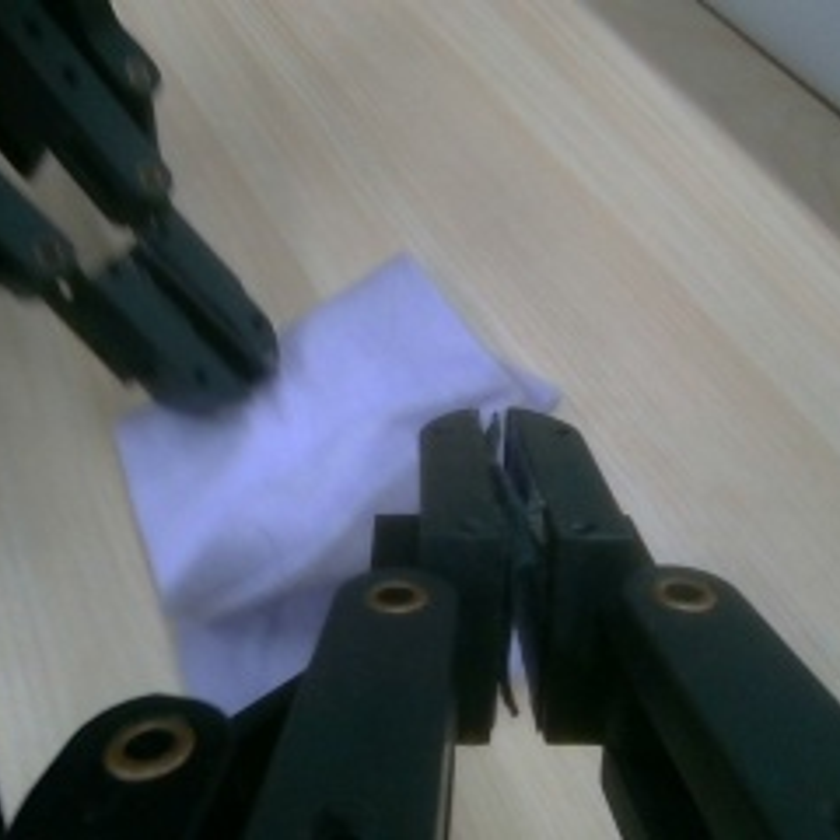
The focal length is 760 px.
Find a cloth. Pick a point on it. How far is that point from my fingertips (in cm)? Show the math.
Where the fingertips would meet: at (481, 478), depth ≈ 11.2 cm
Cloth: at (267, 481), depth ≈ 17.2 cm
Ahead = object depth - fingertip depth = 17.2 - 11.2 = 6.0 cm
Right of the fingertips ≈ -4.4 cm
Down from the fingertips ≈ 0.5 cm
Total distance = √(ahead² + right² + down²) = √(6.0² + (-4.4)² + 0.5²) = 7.5 cm
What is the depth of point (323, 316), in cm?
19.3
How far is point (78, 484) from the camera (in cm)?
18.7
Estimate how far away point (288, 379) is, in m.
0.184
